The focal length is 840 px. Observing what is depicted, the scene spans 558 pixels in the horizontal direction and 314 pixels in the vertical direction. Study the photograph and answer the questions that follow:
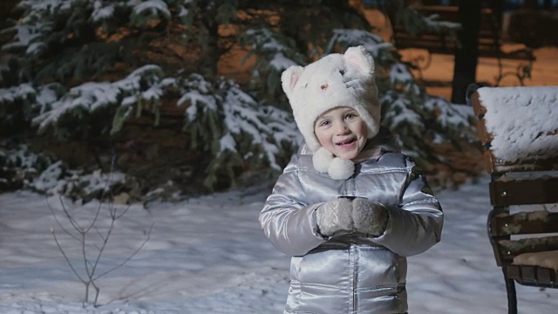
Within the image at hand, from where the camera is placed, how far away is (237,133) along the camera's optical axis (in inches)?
252

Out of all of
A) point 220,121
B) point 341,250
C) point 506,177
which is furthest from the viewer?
point 220,121

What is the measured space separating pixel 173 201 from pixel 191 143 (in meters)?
0.54

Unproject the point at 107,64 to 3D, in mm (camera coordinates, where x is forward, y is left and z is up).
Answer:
(6777, 1379, 747)

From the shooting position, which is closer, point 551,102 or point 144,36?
point 551,102

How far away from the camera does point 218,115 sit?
6410mm

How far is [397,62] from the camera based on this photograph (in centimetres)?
664

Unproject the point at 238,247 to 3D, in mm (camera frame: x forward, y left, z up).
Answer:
(5562, 268, -596)

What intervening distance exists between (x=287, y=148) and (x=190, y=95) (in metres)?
0.86

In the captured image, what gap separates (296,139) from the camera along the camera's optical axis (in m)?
6.45

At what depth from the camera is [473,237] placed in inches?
232

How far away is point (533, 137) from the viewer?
385cm

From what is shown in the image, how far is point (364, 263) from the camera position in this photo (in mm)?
2453

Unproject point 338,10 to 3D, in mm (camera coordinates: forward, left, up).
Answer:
(6934, -492, 1202)

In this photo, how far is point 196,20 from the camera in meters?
6.93

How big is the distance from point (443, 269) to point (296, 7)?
9.32ft

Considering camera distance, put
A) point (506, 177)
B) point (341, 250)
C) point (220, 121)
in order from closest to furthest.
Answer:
point (341, 250), point (506, 177), point (220, 121)

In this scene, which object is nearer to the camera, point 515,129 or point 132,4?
point 515,129

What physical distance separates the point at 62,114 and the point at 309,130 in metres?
4.18

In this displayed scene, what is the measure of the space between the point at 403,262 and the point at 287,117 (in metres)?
4.17

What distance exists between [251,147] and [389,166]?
13.0 feet

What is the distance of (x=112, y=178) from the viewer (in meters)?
6.96

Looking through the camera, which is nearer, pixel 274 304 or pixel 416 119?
pixel 274 304
